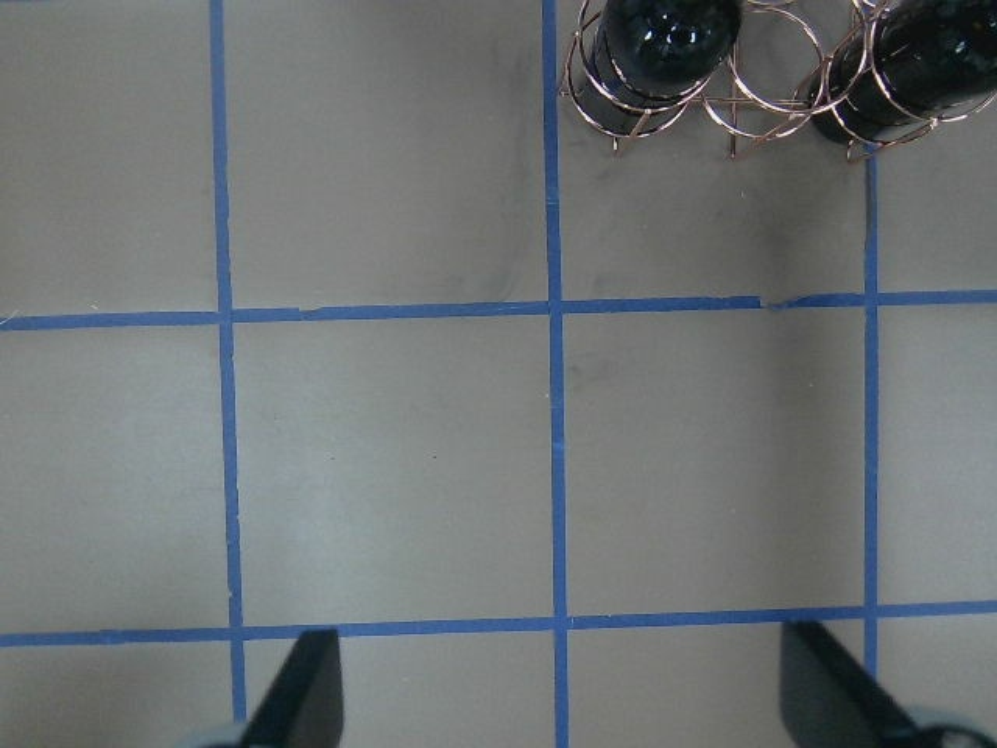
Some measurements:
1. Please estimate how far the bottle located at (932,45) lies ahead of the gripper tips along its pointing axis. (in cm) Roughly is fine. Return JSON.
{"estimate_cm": 24}
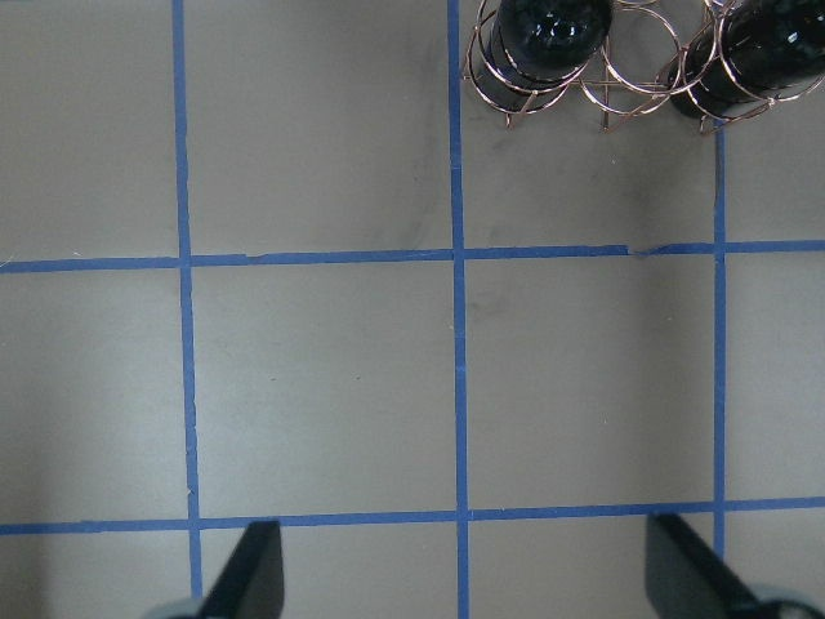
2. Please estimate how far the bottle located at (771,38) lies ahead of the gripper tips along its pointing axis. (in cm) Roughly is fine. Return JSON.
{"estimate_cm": 24}
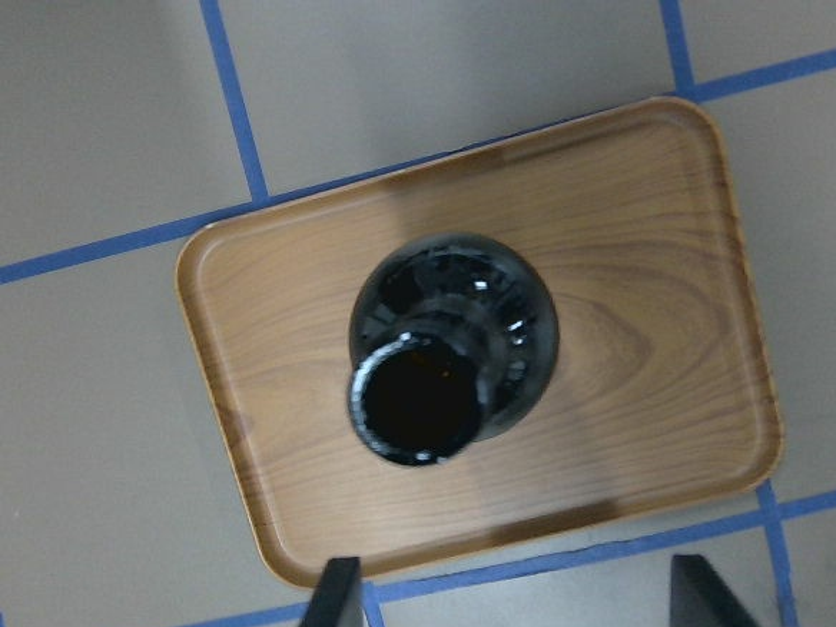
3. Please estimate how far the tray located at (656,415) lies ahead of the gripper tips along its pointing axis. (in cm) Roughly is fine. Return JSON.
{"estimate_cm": 22}
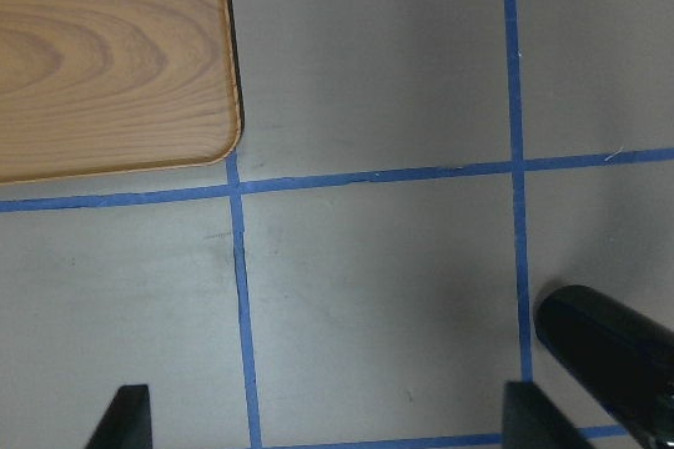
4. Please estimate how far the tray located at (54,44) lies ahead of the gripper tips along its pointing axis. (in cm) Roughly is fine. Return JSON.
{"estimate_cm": 35}
